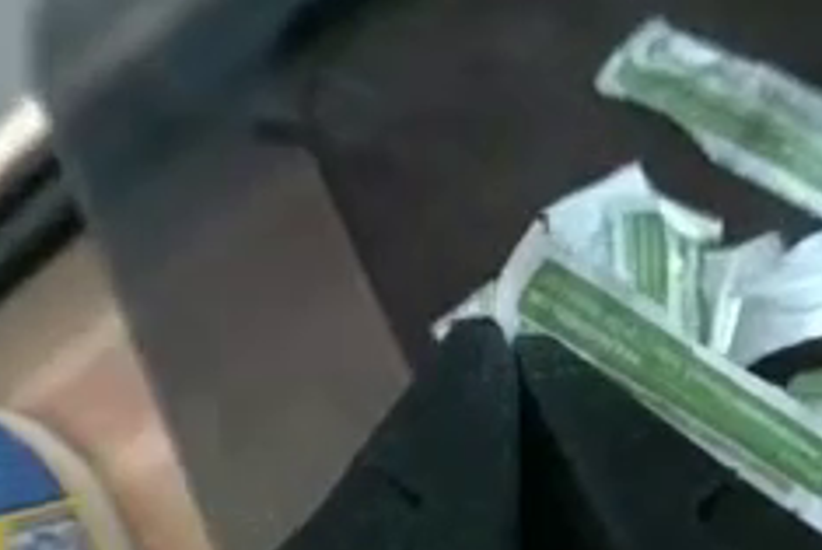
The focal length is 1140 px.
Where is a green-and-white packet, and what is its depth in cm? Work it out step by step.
Position in the image: (809, 148)
Edge pixels: (720, 165), (774, 67)
Size in pixels = √((774 − 720)² + (165 − 67)²) = 112 px
Physical size ≈ 2.3 cm
Distance from the camera = focal length × physical size / size in pixels = 1140 × 2.3 / 112 = 23.4 cm
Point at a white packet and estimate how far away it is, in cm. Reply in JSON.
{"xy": [802, 292], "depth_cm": 22.1}
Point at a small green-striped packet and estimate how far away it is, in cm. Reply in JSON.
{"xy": [561, 299], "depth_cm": 23.3}
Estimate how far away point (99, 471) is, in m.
0.295
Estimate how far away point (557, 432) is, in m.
0.083
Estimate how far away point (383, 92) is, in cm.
27.0
